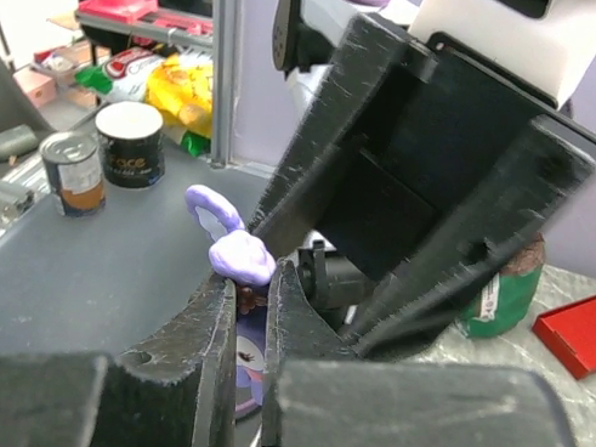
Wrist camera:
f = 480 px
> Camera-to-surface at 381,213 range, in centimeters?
Approximately 19.7 cm
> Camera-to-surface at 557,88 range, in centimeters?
Approximately 15.3 cm
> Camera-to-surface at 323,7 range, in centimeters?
Approximately 42.9 cm
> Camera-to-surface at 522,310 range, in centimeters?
Approximately 63.4 cm
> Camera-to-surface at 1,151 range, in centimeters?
Approximately 131.5 cm
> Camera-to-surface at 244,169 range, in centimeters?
Approximately 84.6 cm
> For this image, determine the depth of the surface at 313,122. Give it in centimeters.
Approximately 17.2 cm
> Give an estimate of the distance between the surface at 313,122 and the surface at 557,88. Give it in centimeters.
Approximately 7.9 cm
